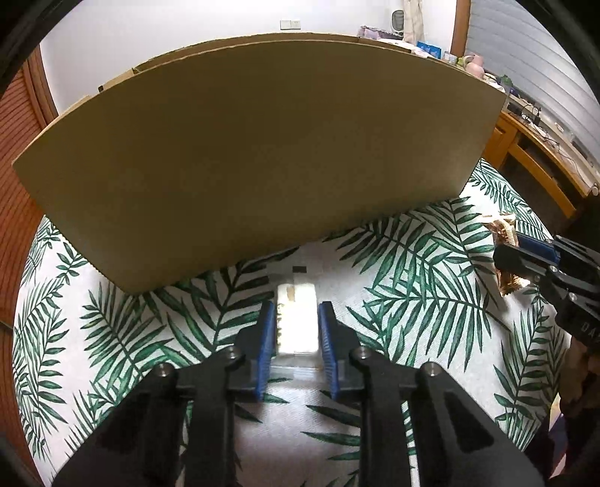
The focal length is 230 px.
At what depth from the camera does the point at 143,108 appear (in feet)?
0.168

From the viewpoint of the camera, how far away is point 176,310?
5.05 inches

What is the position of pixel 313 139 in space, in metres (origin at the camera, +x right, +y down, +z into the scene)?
(0.007, -0.046, 0.090)

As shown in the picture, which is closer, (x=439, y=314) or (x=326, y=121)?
(x=326, y=121)

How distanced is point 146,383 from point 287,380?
0.239 ft

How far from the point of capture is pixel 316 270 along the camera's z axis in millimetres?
146

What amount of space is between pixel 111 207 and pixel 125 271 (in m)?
0.051

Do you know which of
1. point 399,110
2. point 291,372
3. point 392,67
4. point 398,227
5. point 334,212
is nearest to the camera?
point 392,67

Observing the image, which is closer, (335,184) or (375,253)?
(335,184)

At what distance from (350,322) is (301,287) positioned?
0.035 meters

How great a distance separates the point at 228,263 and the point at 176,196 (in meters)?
0.065

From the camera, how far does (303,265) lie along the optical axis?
14.8 centimetres

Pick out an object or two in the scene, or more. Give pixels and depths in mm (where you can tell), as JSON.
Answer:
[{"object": "white wrapped snack bar", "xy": [296, 318], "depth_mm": 115}, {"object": "large open cardboard box", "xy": [255, 157], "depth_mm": 87}, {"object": "gold wrapper", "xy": [506, 232]}]

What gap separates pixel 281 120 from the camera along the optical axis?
7.7 centimetres

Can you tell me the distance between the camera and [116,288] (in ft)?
0.437

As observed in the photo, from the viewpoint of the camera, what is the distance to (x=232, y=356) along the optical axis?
0.255 feet

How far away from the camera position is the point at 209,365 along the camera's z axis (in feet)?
0.235

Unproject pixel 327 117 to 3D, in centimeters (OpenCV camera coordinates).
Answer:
(1.2, -5.3, 8.2)
